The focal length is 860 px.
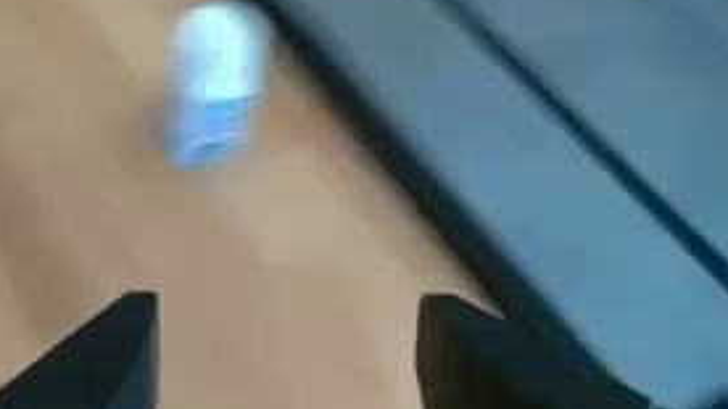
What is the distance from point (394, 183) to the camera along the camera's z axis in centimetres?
53.4

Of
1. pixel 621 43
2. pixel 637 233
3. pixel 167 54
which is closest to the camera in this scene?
pixel 167 54

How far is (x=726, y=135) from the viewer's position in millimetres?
2217

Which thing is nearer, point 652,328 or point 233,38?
point 233,38

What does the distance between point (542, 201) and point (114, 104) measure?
1448mm

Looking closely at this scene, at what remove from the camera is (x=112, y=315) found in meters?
0.096

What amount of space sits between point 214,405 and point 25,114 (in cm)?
19.9

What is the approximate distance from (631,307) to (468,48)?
2.282 ft

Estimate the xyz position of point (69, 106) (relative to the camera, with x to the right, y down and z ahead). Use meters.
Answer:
(-0.173, -0.057, 0.474)

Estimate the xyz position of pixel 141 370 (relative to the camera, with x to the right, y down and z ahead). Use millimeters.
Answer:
(-24, 18, 88)

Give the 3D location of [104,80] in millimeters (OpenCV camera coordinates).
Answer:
(-159, -76, 496)

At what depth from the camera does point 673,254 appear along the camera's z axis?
6.238ft

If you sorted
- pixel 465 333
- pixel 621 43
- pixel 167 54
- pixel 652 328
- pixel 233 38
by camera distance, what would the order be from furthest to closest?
1. pixel 621 43
2. pixel 652 328
3. pixel 167 54
4. pixel 233 38
5. pixel 465 333

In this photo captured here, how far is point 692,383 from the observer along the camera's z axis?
170.5 cm

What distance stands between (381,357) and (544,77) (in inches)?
68.57

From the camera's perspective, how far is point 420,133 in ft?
5.998

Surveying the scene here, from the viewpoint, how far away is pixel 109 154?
1.527ft

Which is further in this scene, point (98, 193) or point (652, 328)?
point (652, 328)

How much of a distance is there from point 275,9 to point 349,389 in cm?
26.6

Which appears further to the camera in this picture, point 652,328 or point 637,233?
point 637,233

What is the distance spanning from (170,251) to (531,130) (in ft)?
5.267

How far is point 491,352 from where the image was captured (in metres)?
0.092

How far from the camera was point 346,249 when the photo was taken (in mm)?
490
